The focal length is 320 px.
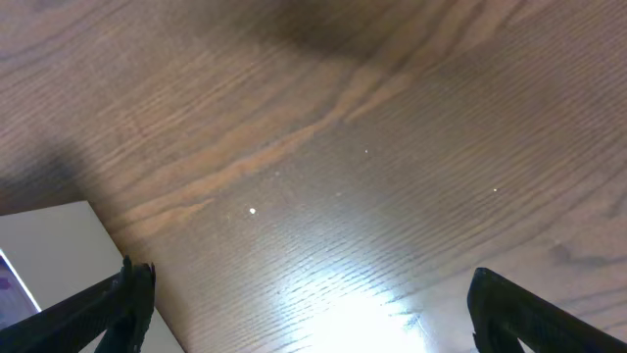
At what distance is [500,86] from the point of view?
0.263 metres

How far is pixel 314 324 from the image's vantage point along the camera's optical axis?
0.959 feet

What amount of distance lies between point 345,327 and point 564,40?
30.6cm

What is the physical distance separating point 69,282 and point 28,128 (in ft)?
0.558

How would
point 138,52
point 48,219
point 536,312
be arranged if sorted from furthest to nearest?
point 138,52, point 48,219, point 536,312

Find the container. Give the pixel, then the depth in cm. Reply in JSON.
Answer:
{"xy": [44, 256], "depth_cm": 23.4}

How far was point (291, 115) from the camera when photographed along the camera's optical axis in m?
0.281

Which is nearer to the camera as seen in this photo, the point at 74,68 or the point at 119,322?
the point at 119,322

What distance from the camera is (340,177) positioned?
28.1cm

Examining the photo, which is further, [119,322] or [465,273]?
[465,273]

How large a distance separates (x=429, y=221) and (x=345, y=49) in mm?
165

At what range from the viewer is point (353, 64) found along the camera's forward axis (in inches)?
10.75

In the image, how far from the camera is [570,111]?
259 mm

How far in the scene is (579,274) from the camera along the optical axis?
0.879ft

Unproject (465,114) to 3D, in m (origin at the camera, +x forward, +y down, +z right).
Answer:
(0.267, -0.051, 0.131)

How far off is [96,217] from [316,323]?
0.763 feet

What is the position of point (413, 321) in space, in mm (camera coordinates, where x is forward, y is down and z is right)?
(284, 131, 93)

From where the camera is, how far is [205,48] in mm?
285
